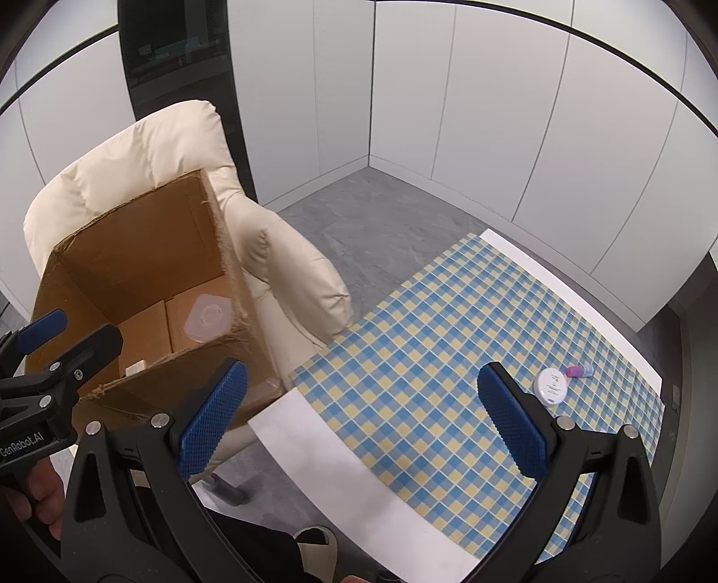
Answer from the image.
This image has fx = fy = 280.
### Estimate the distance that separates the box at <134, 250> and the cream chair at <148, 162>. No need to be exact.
9 inches.

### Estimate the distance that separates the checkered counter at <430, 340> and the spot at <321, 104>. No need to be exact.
47 inches.

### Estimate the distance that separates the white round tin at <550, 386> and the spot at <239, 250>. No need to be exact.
21 inches.

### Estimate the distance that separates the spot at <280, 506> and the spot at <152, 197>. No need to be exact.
30 inches.

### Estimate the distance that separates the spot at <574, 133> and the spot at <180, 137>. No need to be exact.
49 inches.

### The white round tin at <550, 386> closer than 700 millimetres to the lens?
Yes.

